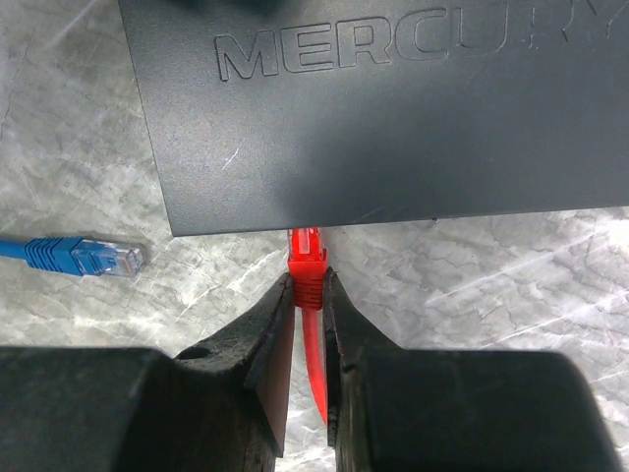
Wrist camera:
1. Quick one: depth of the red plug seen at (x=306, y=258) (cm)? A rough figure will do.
14 cm
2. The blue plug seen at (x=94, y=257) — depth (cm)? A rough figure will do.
14 cm
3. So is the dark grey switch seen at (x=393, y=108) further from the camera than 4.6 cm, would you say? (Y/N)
Y
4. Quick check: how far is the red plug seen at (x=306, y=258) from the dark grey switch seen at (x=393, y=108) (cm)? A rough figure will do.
6 cm
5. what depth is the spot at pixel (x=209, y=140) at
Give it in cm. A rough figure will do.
11 cm
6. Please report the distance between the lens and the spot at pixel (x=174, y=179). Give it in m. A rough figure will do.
0.12 m
